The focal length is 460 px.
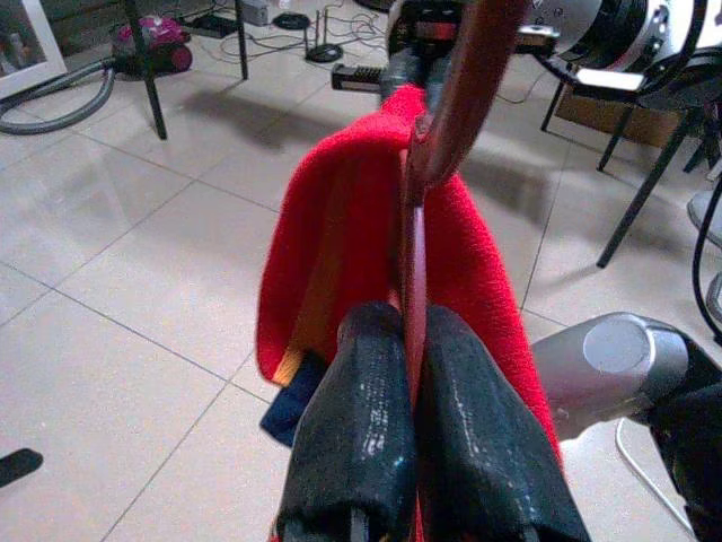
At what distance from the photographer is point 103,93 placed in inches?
62.79

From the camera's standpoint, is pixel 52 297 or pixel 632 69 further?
pixel 52 297

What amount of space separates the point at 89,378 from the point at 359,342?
1055mm

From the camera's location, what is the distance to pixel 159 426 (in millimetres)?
890

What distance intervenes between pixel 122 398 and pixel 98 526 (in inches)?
9.14

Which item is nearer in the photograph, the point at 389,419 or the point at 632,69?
the point at 389,419

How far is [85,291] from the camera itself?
3.507ft

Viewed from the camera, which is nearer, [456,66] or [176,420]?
[456,66]

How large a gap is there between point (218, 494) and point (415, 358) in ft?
2.916

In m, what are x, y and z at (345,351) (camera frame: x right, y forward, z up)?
(-0.003, 0.071, -0.012)

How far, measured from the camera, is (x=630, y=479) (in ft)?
2.995

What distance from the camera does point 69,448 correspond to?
2.785 feet

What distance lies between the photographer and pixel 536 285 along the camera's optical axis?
123.3 centimetres

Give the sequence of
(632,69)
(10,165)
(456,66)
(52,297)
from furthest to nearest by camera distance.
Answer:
(10,165), (52,297), (632,69), (456,66)

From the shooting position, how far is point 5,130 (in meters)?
1.413

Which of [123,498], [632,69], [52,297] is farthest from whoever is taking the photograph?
[52,297]

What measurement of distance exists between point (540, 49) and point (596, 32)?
0.441 ft

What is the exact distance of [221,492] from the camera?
82.5 centimetres

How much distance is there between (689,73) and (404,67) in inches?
8.07

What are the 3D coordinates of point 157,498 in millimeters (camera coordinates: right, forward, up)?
(-367, 810, -404)

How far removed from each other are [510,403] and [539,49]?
0.653ft

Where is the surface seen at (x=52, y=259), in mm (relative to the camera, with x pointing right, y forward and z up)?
(-767, 1122, 29)

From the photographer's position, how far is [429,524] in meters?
0.064
